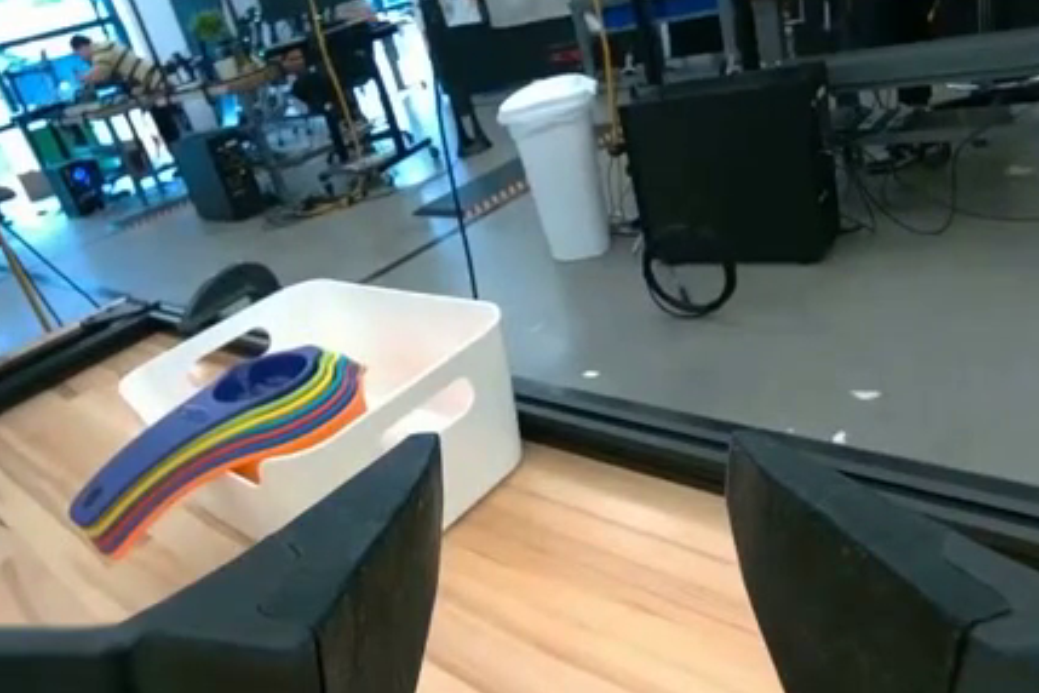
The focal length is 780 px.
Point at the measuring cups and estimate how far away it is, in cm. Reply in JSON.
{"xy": [248, 425], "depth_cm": 36.7}
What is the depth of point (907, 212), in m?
2.678
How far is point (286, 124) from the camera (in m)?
4.649
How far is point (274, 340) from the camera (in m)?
0.500
